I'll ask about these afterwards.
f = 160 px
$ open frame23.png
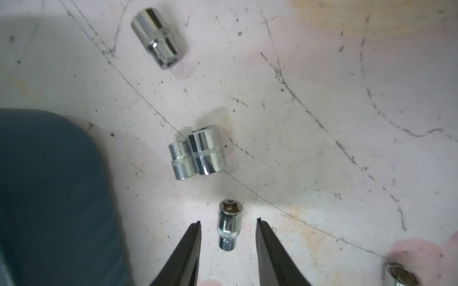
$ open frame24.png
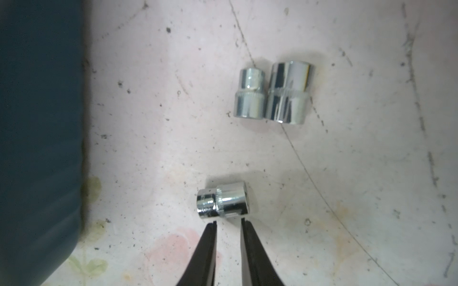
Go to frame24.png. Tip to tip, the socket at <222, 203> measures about 1.2 inches.
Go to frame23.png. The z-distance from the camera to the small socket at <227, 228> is 4.2 inches.
